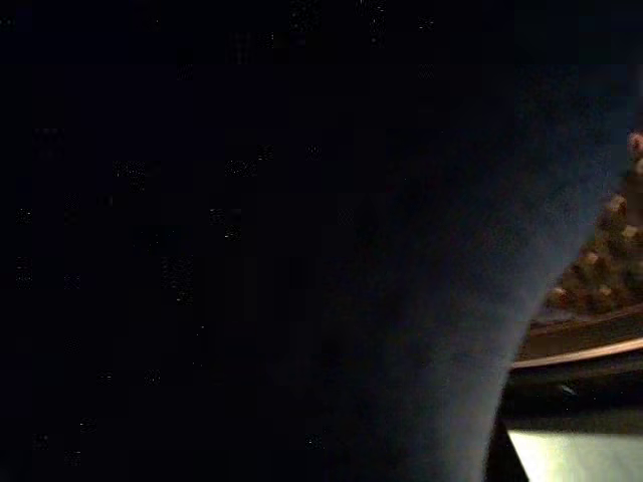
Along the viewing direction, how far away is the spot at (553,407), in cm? 24.9 cm
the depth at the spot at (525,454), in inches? 9.5 in
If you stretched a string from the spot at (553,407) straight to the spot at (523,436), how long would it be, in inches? 1.0 in
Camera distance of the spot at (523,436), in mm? 246 mm
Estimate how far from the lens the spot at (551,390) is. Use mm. 252 mm
